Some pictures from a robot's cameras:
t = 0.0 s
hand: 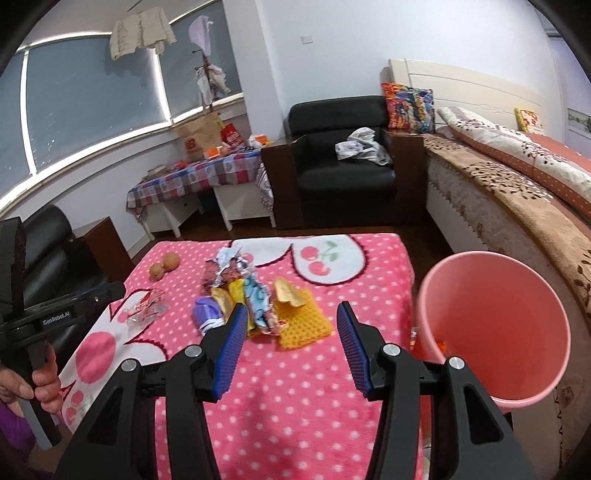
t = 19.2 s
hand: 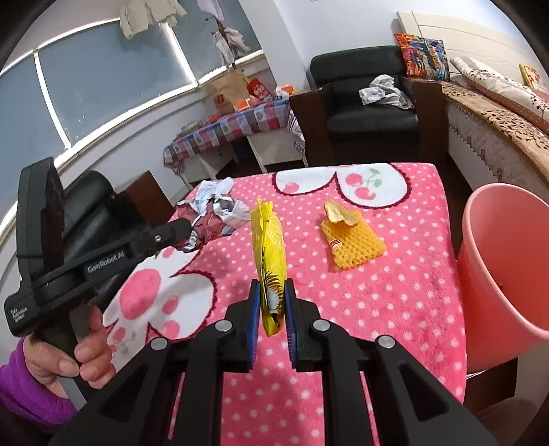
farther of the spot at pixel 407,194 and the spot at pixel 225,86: The spot at pixel 225,86.
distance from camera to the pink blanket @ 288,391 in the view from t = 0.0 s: 0.19 m.
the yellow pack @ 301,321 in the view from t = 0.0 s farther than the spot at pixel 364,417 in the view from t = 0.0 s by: 0.10 m.
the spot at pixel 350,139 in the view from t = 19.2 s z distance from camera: 1.08 m.
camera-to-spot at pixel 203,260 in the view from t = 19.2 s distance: 0.31 m.
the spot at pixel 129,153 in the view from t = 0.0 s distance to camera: 1.48 m.
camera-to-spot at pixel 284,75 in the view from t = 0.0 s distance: 1.45 m.
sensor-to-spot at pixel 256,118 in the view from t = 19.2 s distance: 1.24 m.
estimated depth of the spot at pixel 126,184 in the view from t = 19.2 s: 0.98 m.
